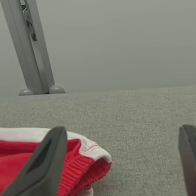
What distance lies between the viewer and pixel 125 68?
0.651 metres

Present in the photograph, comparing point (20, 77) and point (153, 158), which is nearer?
point (153, 158)

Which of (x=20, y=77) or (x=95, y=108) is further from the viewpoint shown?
(x=20, y=77)

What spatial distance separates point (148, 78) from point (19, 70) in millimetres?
306

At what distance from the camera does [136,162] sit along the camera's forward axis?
23.8 centimetres

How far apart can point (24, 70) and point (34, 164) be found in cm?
62.2

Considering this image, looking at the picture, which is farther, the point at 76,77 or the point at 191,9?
the point at 76,77

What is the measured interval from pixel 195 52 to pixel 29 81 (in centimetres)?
39.9

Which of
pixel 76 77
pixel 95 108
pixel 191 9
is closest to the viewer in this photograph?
pixel 95 108

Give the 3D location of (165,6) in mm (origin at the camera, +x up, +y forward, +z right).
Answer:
(190, 572, 138)

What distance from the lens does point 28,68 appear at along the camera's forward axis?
68.2 centimetres

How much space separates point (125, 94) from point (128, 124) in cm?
7.6

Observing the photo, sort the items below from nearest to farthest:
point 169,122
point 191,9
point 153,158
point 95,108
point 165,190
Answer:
point 165,190 → point 153,158 → point 169,122 → point 95,108 → point 191,9

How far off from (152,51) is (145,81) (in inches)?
2.98

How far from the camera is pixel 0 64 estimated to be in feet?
2.221

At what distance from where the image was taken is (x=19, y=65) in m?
0.676

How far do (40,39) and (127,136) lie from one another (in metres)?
0.440

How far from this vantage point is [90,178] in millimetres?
193

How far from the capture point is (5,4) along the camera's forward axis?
2.007ft

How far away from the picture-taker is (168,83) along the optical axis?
0.652m

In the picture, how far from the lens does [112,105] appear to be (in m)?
0.340

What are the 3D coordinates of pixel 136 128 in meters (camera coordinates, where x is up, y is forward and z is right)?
(-0.032, 0.286, 0.040)

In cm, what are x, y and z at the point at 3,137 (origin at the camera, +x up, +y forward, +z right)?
(-3.2, 23.2, -7.7)
